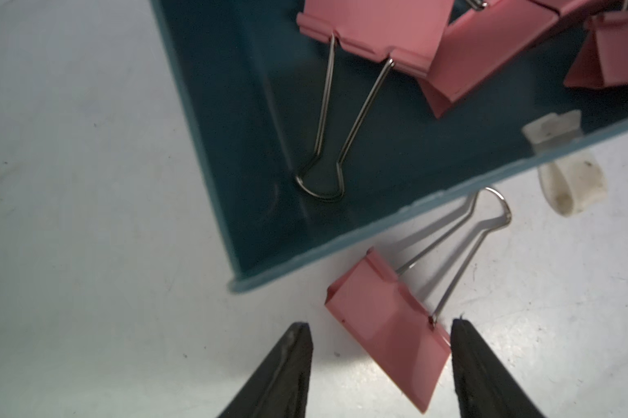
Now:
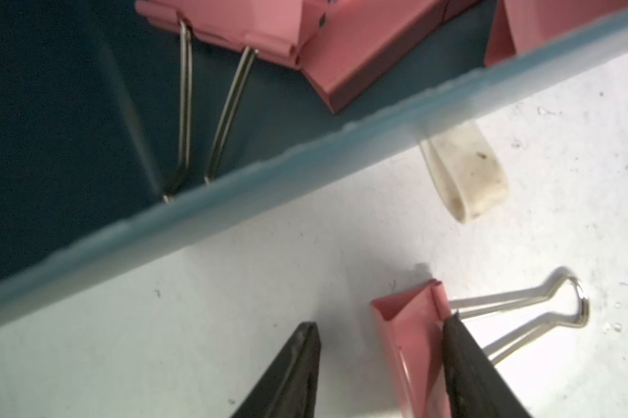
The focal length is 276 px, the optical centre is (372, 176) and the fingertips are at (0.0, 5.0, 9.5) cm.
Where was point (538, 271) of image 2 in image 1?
[595, 266]
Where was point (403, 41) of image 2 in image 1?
[506, 64]
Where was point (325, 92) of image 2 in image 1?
[449, 101]
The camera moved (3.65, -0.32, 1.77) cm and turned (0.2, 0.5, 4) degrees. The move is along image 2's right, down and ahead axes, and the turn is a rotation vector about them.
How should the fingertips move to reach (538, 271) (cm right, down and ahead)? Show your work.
Same point in image 1: (595, 266)
Lens distortion: small
Corrected for the turn = (595, 266) rotated by (-0.2, -0.5, -4) degrees = (597, 251)
Parallax in x = 597 - 538 = 59 px
Pixels from centre = 597 - 372 = 225 px
Depth = (focal length · move right - pixels from centre · move ahead) / parallax = (276 · 3.65 - 225 · 1.77) / 59 = (1007.4 - 398.25) / 59 = 609.15 / 59 = 10.3 cm
Right of the camera ≈ 6.1 cm
Down from the camera ≈ 3.4 cm
Offset = (right, down, depth) - fingertips = (6.1, 3.4, 10.3) - (0.0, 5.0, 9.5) = (6.1, -1.6, 0.8) cm
Would the fingertips close on that exact spot? no
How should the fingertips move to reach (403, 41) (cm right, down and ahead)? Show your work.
Same point in image 1: (506, 64)
Lens distortion: small
Corrected for the turn = (506, 64) rotated by (-0.2, -0.5, -4) degrees = (495, 57)
Parallax in x = 495 - 403 = 92 px
Pixels from centre = 495 - 372 = 123 px
Depth = (focal length · move right - pixels from centre · move ahead) / parallax = (276 · 3.65 - 123 · 1.77) / 92 = (1007.4 - 217.71) / 92 = 789.69 / 92 = 8.6 cm
Right of the camera ≈ 1.0 cm
Down from the camera ≈ -4.0 cm
Offset = (right, down, depth) - fingertips = (1.0, -4.0, 8.6) - (0.0, 5.0, 9.5) = (1.0, -9.0, -0.9) cm
Would the fingertips close on that exact spot? no
